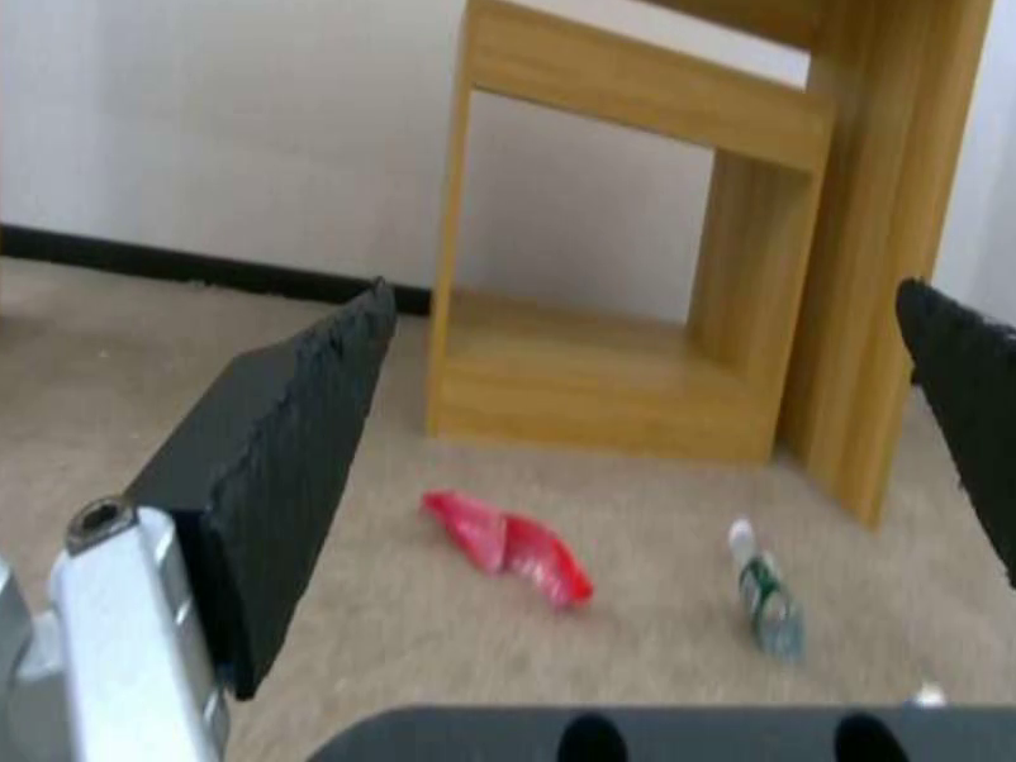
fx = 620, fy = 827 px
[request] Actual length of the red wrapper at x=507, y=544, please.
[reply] 21.5 centimeters.
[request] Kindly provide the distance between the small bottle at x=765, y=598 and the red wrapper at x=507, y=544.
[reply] 28.5 centimeters.
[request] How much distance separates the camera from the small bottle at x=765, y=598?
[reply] 65.9 centimeters.
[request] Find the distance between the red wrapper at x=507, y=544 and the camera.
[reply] 68.2 centimeters.
